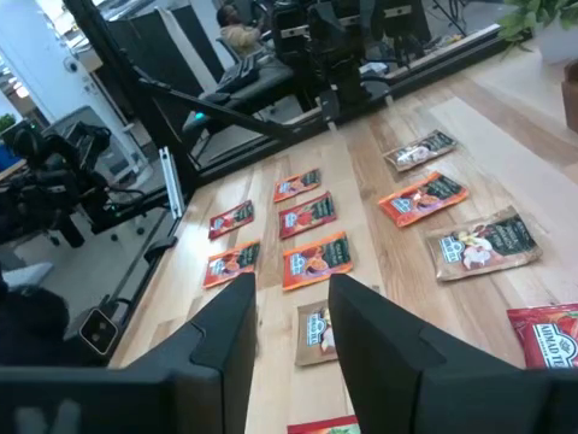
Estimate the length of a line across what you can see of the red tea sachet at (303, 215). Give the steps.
Actual span ≈ 7.4 cm
Opposite edges: (279, 225), (332, 205)
Span in pixels = √((332 − 279)² + (225 − 205)²) = 57 px
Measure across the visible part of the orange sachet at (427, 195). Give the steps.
Actual span ≈ 7.5 cm
Opposite edges: (389, 215), (455, 182)
Span in pixels = √((455 − 389)² + (215 − 182)²) = 74 px
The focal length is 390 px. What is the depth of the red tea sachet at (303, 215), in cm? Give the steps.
Depth = focal length × actual span / span in pixels = 390 × 7.4 / 57 = 50.6 cm
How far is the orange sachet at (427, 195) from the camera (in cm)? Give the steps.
Depth = focal length × actual span / span in pixels = 390 × 7.5 / 74 = 39.5 cm
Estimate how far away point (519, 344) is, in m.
0.24
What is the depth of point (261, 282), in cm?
43.2
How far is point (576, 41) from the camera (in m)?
0.49
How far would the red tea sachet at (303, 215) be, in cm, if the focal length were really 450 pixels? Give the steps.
Depth = focal length × actual span / span in pixels = 450 × 7.4 / 57 = 58.4 cm
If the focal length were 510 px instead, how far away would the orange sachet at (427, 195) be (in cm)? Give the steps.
Depth = focal length × actual span / span in pixels = 510 × 7.5 / 74 = 51.7 cm
